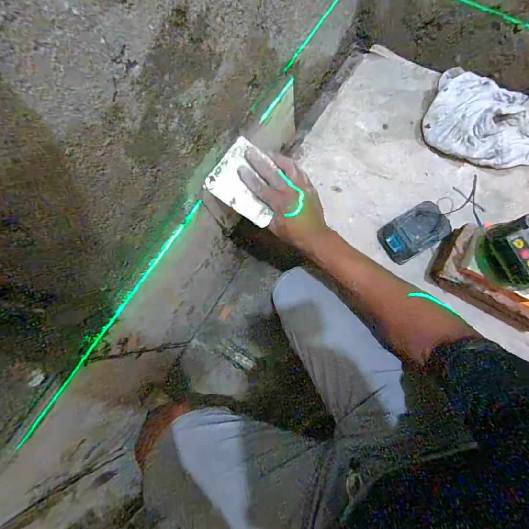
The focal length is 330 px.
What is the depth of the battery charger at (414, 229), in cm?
58.3
